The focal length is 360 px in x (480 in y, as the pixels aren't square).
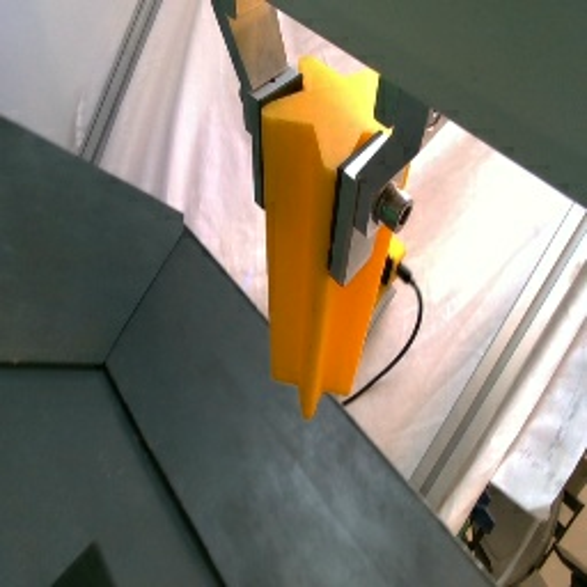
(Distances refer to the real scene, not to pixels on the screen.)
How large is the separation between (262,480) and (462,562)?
0.223 m

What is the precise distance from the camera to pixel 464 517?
0.438 m

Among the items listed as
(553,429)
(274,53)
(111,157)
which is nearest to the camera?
(274,53)

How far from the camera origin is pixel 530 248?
0.476 meters

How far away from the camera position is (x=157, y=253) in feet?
1.868

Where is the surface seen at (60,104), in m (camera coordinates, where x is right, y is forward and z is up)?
(-0.563, 0.887, 0.359)

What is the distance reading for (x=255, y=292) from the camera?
0.649 m

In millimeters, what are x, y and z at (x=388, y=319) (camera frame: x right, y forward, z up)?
(158, 557, -28)

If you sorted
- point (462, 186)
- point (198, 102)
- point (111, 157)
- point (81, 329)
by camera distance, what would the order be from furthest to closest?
point (111, 157)
point (198, 102)
point (462, 186)
point (81, 329)

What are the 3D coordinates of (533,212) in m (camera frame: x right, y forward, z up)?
(0.337, 0.485, 0.086)

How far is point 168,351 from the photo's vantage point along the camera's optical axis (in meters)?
0.491

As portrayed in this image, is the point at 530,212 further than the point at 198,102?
No

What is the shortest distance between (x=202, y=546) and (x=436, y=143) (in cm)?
54.4

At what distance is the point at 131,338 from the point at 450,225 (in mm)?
478

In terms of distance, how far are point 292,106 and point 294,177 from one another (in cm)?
1.8

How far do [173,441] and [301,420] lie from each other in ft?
0.513

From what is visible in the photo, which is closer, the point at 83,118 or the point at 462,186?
the point at 462,186

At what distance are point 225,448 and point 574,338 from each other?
0.426 meters

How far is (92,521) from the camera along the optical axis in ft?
1.069

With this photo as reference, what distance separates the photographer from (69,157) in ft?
1.509

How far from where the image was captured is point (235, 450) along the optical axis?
425 mm

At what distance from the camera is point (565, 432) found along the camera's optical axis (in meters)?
0.394

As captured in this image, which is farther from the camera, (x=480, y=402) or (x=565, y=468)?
(x=480, y=402)
